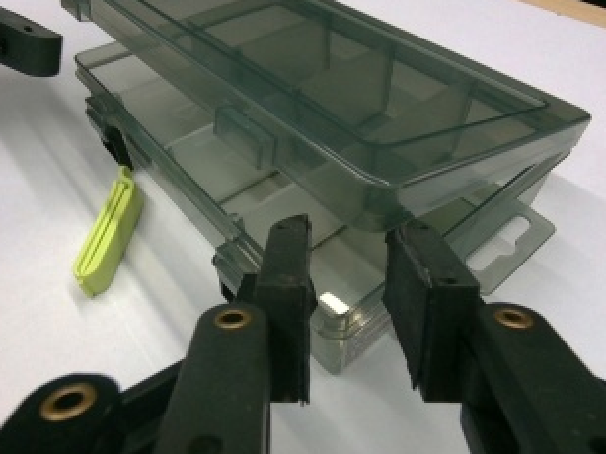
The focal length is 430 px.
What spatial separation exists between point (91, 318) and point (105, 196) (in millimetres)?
67

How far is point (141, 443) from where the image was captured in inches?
2.45

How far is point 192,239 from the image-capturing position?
7.39 inches

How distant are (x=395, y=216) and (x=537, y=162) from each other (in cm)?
8.6

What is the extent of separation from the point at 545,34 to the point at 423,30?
8.9 centimetres

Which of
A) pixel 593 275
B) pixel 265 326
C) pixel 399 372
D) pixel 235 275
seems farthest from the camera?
pixel 593 275

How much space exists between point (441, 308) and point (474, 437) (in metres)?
0.021

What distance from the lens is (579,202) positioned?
196 millimetres

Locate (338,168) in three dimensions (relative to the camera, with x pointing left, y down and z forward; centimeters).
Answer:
(-0.8, -1.3, 9.4)

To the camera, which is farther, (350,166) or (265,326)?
(350,166)

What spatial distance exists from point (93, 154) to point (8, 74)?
0.401 ft

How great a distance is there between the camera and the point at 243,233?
0.384 feet

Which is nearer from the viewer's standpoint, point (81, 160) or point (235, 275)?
point (235, 275)

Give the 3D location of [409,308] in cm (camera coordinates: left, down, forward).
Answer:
(-2.1, 1.6, 8.3)

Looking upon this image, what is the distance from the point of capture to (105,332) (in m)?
0.159

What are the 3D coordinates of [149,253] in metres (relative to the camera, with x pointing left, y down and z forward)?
(0.065, 0.011, 0.183)

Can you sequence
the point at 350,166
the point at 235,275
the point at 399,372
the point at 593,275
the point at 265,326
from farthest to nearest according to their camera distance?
the point at 593,275
the point at 399,372
the point at 235,275
the point at 350,166
the point at 265,326

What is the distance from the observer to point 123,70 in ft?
0.756

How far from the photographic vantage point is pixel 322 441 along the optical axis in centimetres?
13.2

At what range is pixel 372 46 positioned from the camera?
0.733ft

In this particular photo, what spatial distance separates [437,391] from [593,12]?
451mm

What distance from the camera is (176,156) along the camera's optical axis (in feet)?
0.557
